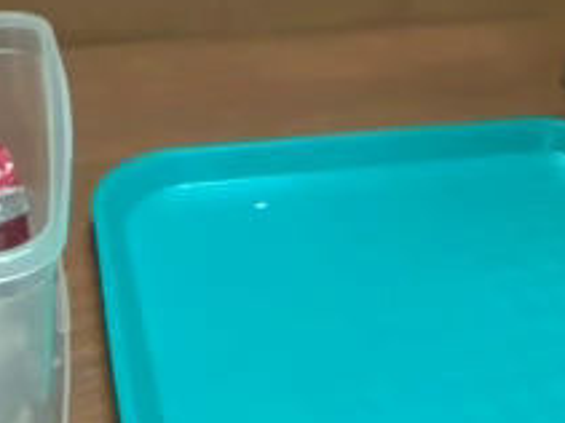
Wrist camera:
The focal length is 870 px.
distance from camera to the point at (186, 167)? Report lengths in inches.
17.6 in.

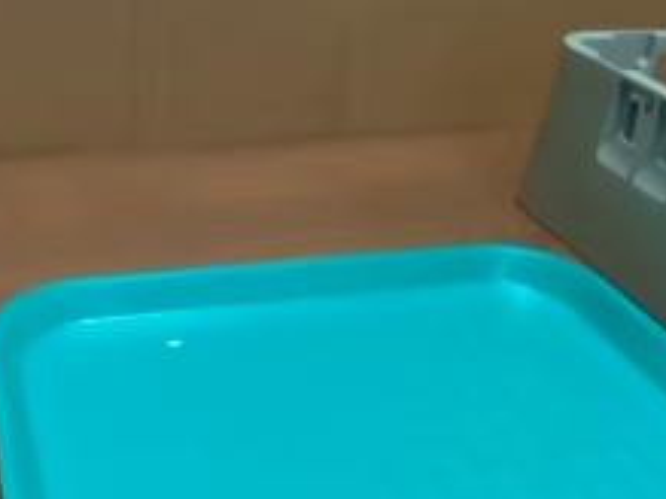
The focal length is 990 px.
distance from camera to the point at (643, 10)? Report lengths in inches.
29.0 in.

